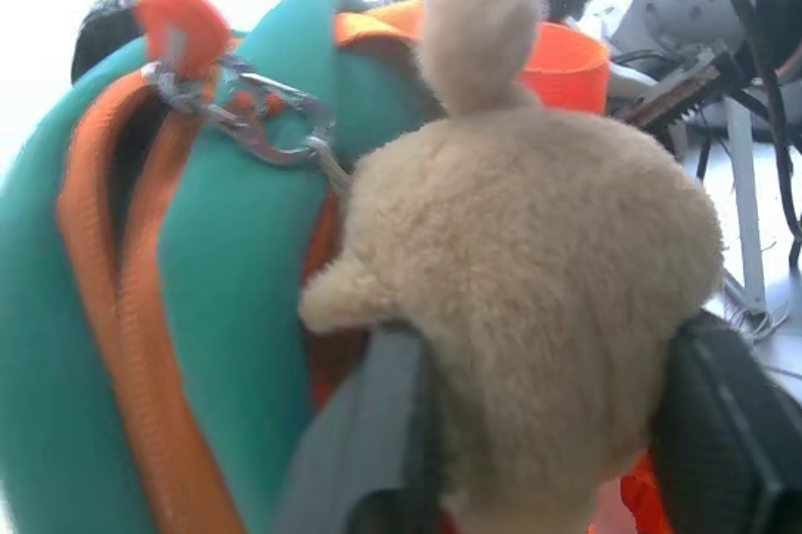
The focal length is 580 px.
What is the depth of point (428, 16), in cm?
8.9
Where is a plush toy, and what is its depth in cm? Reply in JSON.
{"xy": [545, 297], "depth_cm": 7.7}
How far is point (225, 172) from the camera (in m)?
0.090
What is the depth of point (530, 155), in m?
0.085
